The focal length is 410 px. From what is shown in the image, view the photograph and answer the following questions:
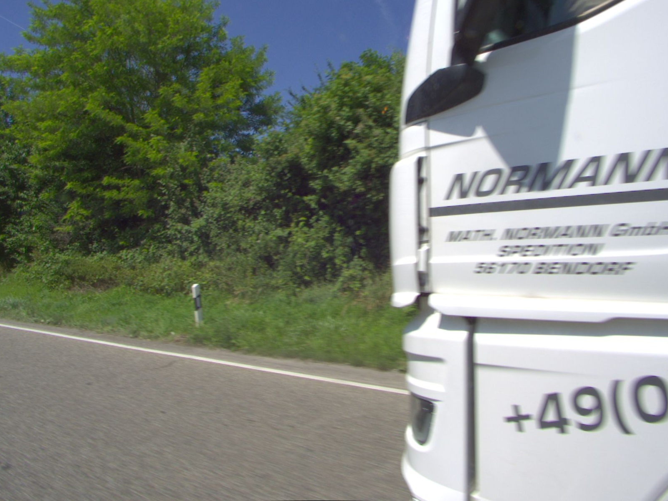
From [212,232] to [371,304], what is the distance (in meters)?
6.11

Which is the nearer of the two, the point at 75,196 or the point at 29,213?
the point at 75,196

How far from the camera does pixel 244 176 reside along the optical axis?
12.8 m

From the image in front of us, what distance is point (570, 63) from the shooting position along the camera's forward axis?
1.21m

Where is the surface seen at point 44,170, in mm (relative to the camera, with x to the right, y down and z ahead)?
(-12435, -3288, 17142)

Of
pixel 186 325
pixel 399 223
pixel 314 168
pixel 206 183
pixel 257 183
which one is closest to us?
pixel 186 325

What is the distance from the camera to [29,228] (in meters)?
18.1

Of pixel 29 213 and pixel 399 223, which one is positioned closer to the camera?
pixel 399 223

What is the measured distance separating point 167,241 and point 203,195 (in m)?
2.01

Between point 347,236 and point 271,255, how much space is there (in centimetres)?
234

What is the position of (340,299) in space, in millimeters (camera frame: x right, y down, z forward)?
(149, 1056, 9146)

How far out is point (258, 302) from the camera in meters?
9.86

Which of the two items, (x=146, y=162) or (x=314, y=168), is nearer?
(x=314, y=168)

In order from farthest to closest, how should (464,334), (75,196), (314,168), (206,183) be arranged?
(75,196) > (206,183) > (314,168) > (464,334)

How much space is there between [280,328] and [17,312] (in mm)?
8888

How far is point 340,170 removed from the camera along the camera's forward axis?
1006 cm

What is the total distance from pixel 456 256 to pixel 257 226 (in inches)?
233

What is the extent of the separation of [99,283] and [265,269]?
7.28 metres

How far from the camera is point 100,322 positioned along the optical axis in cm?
884

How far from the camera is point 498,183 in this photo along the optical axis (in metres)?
1.30

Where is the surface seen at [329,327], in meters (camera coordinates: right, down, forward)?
(-0.09, 1.36, 7.54)

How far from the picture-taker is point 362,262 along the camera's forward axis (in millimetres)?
10756

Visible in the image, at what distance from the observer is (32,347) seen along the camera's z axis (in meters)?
6.97
